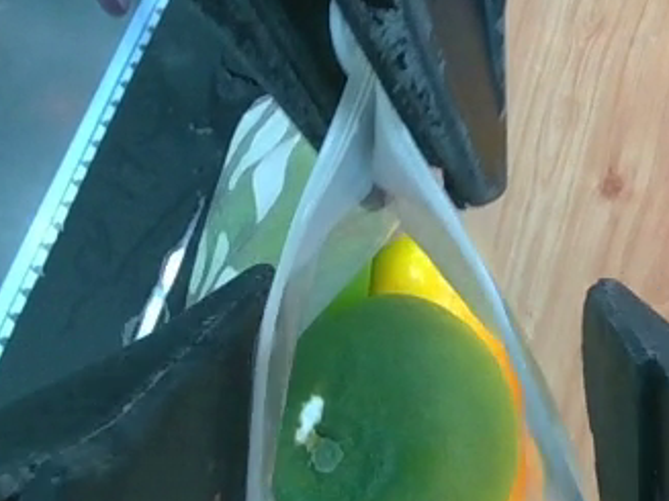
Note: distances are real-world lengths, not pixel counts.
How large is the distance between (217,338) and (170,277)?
0.299 m

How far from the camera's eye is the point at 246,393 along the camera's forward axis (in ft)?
0.426

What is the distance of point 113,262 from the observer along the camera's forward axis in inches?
16.24

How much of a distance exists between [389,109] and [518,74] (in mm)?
360

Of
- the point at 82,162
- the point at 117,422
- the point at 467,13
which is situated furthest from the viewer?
the point at 82,162

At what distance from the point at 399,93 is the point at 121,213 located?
32.7 cm

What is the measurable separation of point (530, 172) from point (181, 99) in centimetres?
17.6

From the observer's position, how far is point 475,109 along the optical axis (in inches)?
4.68

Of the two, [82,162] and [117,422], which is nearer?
[117,422]

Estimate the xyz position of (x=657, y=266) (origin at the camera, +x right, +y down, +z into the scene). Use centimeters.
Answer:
(16.3, 0.9, 42.6)

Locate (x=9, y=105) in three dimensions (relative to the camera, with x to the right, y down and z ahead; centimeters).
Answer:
(-15.0, -6.9, 43.3)

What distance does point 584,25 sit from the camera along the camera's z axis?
46.4cm

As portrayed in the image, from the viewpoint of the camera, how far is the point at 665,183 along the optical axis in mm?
439

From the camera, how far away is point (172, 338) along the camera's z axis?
4.60 inches

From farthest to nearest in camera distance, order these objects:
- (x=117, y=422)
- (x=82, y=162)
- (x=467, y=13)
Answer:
(x=82, y=162)
(x=467, y=13)
(x=117, y=422)

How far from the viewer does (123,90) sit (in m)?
0.438

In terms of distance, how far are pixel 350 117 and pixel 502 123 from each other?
27 mm

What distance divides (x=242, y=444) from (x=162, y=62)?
0.342 meters

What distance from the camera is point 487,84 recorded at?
123 millimetres

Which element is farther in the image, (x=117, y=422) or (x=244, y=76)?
(x=244, y=76)

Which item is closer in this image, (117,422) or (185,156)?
(117,422)

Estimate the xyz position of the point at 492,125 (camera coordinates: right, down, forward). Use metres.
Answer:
(0.023, -0.018, 0.125)

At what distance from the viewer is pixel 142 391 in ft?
0.322
